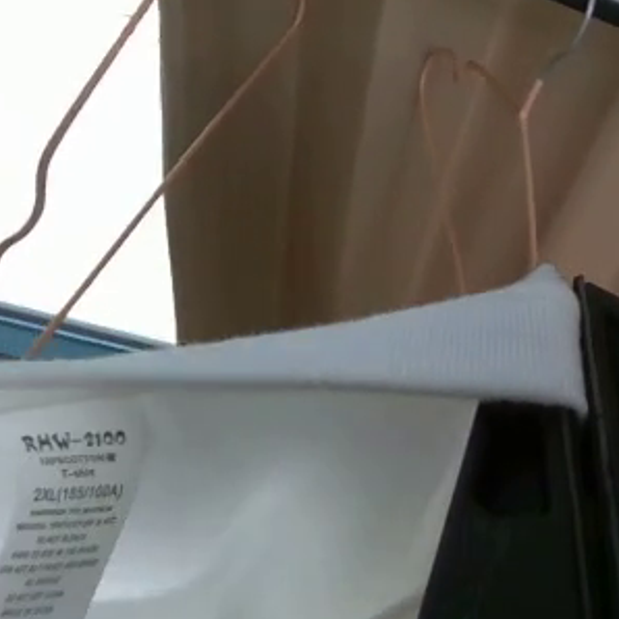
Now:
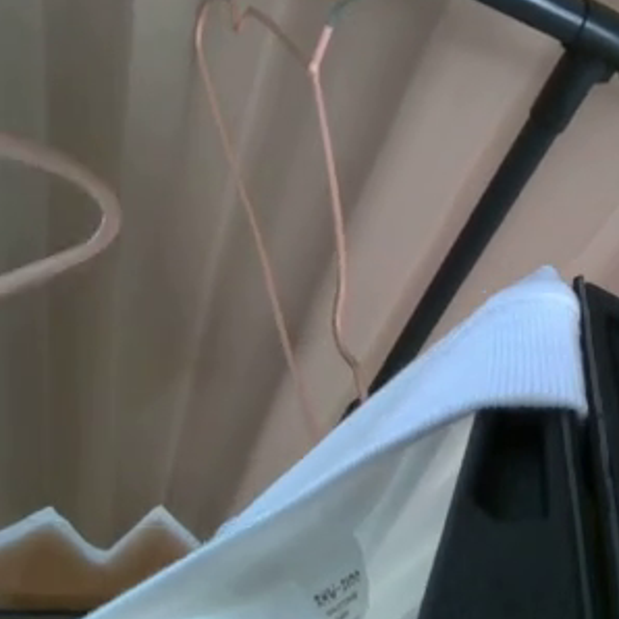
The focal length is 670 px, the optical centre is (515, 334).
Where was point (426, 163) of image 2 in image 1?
[616, 194]
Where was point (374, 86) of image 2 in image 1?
[573, 123]
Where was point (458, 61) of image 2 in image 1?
out of view
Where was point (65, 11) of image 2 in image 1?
[319, 64]
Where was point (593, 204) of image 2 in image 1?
out of view
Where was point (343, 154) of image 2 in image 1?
[539, 185]
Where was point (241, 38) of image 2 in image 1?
[458, 82]
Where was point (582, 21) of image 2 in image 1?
out of view
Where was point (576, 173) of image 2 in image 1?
out of view
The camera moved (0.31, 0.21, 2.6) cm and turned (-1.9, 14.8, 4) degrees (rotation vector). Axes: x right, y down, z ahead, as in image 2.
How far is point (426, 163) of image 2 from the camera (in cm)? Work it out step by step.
Match in image 1: (616, 194)
Lens distortion: small
Corrected for the turn = (616, 194) rotated by (1.9, -14.8, -4) degrees = (431, 170)
Shift in y = 170 - 163 = 7 px, too small to triangulate
Depth by eye ≈ 67.5 cm
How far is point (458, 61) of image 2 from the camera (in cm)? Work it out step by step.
Match in image 1: out of view, so can't triangulate
Depth by eye ≈ 59.9 cm
